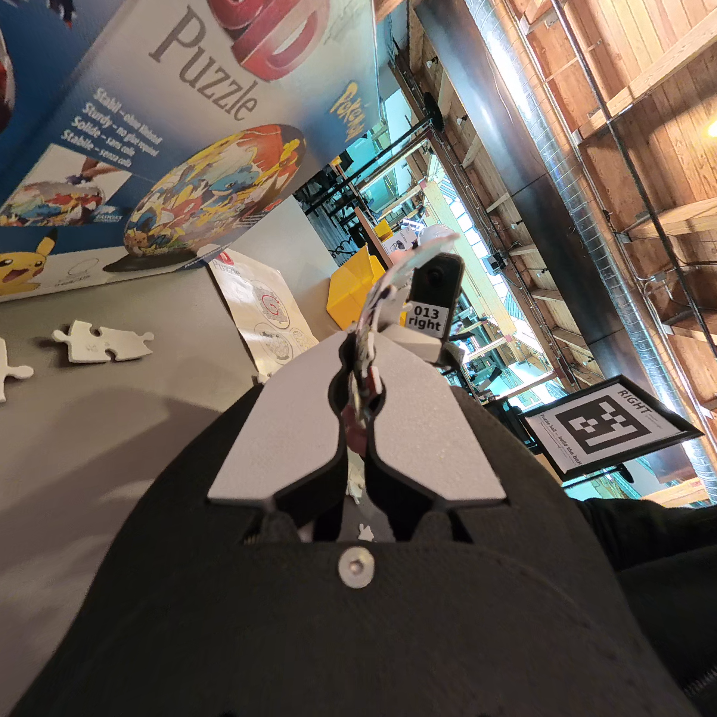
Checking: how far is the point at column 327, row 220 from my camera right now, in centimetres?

483.2 cm

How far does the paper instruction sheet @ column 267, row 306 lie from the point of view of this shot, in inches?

13.4 in

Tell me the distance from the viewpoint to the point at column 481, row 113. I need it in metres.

3.518 m

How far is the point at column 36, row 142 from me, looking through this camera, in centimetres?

7.8 cm

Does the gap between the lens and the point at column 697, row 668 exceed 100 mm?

Yes

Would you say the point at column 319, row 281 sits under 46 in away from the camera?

Yes

